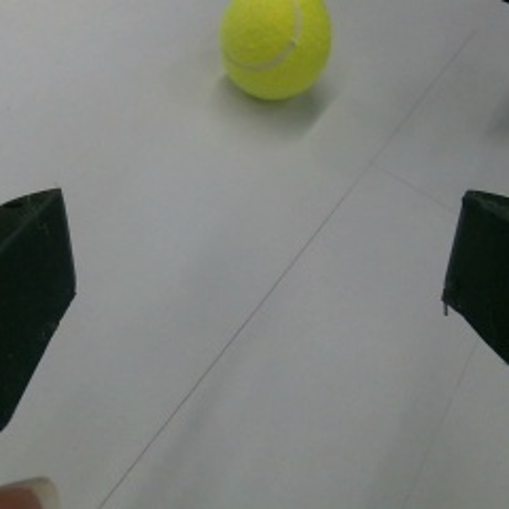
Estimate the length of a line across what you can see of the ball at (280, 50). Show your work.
True span ≈ 6.1 cm
Edge pixels: (221, 50), (329, 50)
Span in pixels = 329 − 221 = 108 px
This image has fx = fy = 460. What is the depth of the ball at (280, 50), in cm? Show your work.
Distance from the camera = focal length × true span ÷ span in pixels = 460 × 6.1 ÷ 108 = 26.0 cm
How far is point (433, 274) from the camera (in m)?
0.235
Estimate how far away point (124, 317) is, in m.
0.206
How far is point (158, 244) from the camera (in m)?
0.228
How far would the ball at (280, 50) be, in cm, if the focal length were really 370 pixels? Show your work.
Distance from the camera = focal length × true span ÷ span in pixels = 370 × 6.1 ÷ 108 = 20.9 cm
